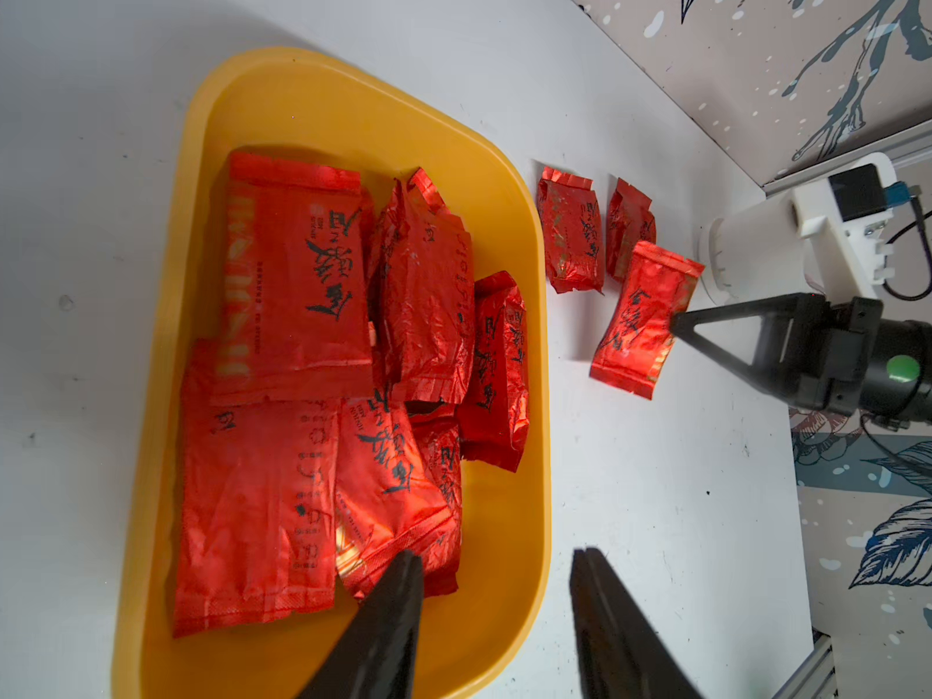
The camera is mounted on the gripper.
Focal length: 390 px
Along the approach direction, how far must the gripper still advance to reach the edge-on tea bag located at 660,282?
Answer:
22.1 centimeters.
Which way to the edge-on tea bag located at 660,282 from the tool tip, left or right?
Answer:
Right.
